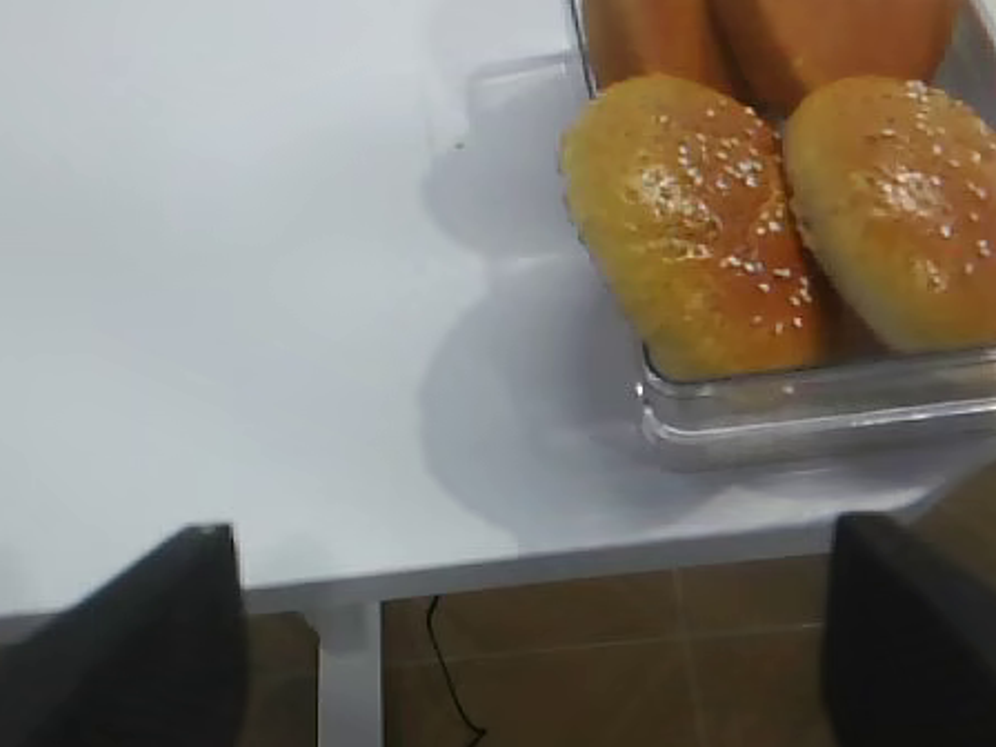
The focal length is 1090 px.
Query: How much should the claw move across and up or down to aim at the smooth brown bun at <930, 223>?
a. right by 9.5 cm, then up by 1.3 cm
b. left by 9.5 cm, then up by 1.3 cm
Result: a. right by 9.5 cm, then up by 1.3 cm
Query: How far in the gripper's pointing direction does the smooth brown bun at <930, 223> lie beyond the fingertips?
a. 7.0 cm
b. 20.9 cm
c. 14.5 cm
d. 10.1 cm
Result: c. 14.5 cm
